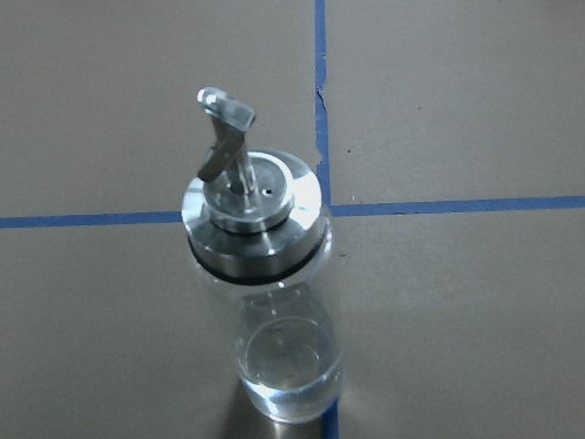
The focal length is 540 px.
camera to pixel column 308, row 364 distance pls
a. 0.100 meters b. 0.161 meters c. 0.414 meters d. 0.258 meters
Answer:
d
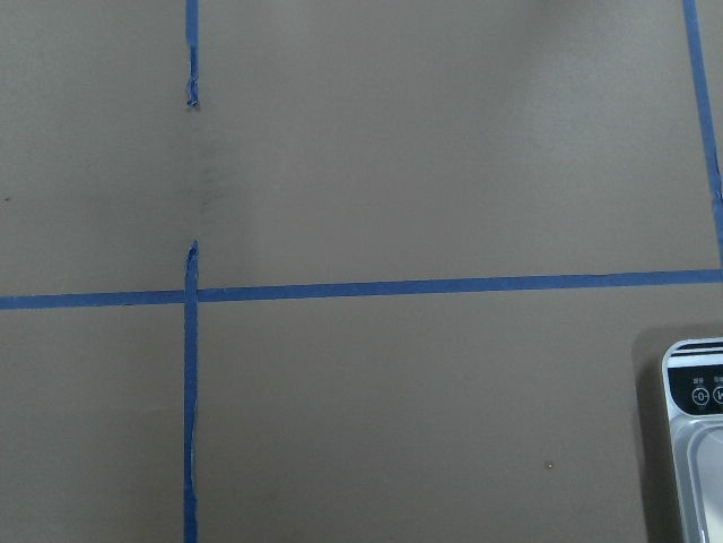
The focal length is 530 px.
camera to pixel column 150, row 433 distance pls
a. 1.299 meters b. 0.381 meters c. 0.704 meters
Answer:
b
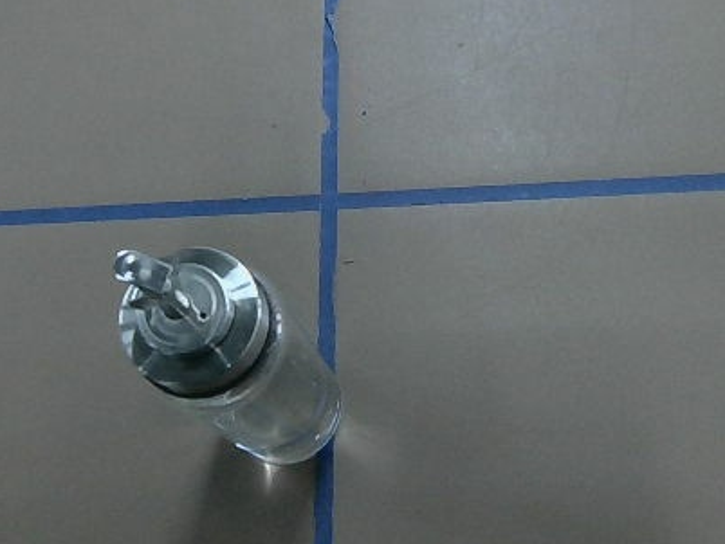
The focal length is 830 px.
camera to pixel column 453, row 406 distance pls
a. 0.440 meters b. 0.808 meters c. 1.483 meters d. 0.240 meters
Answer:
a
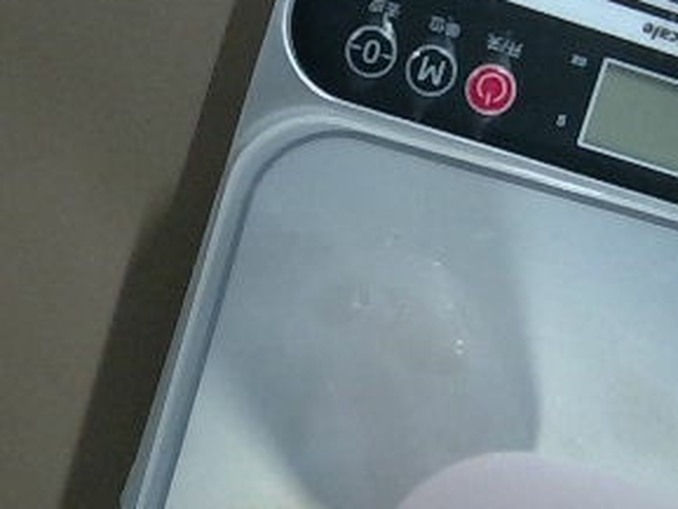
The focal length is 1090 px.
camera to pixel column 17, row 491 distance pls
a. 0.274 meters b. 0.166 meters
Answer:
a
